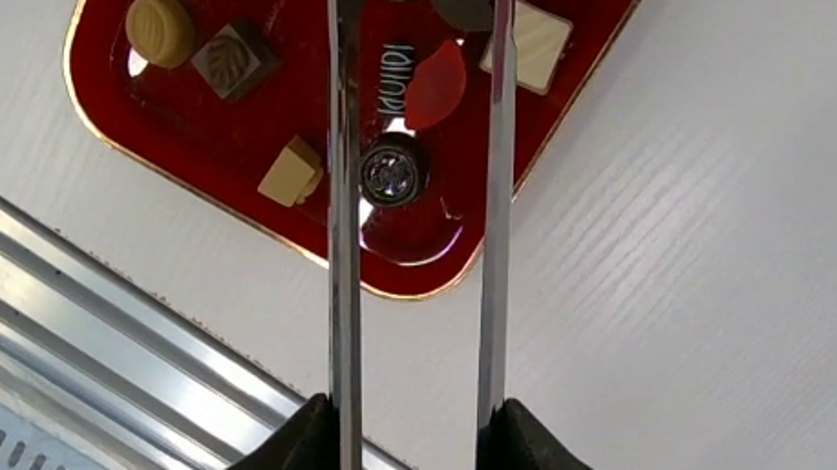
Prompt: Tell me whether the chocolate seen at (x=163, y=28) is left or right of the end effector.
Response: left

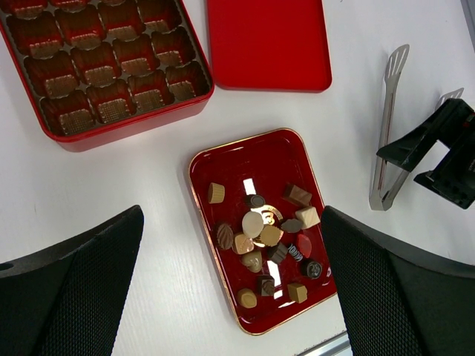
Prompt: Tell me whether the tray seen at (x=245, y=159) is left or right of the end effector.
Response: right

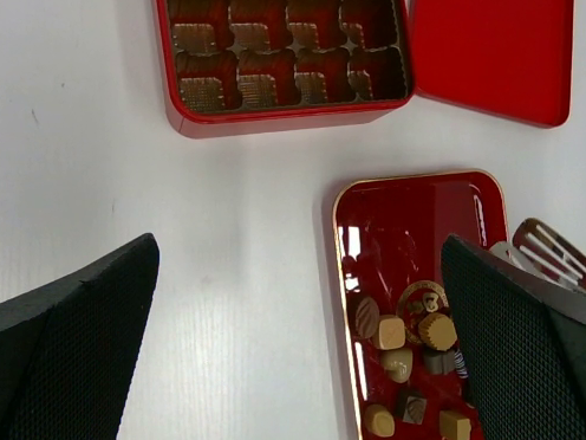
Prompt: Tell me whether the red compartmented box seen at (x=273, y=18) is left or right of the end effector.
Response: left

